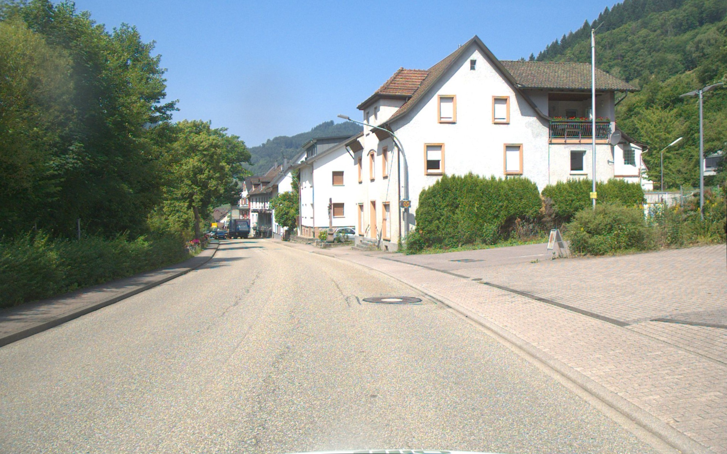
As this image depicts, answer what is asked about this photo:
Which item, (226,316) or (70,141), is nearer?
(226,316)

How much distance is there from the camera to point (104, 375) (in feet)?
21.6

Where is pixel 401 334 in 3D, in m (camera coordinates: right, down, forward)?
(0.46, 1.52, 8.78)

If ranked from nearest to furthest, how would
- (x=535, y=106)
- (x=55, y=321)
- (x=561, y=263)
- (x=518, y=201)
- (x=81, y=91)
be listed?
(x=55, y=321)
(x=561, y=263)
(x=81, y=91)
(x=518, y=201)
(x=535, y=106)

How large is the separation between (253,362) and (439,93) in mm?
30605

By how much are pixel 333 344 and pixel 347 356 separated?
30.3 inches

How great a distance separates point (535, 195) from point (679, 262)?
17347 mm

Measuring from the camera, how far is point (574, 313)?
9505 millimetres

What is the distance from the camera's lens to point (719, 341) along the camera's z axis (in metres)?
6.79

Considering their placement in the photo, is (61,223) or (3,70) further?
(61,223)

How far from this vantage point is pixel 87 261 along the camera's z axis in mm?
16222

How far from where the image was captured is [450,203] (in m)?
30.8

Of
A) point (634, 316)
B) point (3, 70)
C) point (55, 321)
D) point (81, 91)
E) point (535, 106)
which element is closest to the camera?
point (634, 316)

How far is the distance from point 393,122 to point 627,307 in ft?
86.6

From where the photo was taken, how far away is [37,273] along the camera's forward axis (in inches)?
508

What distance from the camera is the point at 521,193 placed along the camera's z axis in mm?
31733

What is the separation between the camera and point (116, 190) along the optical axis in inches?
866

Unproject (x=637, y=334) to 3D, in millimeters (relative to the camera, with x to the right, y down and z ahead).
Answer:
(3349, 1331, 7655)

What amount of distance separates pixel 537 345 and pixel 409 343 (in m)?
1.63

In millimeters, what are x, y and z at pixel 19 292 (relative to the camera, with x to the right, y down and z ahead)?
(-7128, 1340, 12453)

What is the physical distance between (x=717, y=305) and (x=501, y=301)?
3750mm

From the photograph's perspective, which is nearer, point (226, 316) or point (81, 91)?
point (226, 316)

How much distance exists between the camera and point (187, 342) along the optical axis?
8.27 metres
